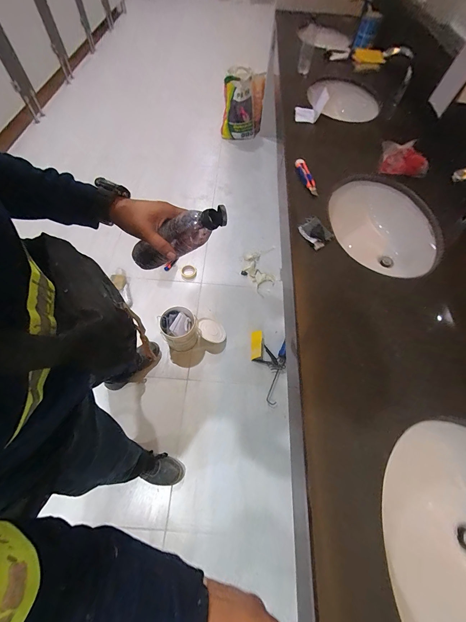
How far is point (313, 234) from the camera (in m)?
0.748
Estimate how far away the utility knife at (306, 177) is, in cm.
88.8
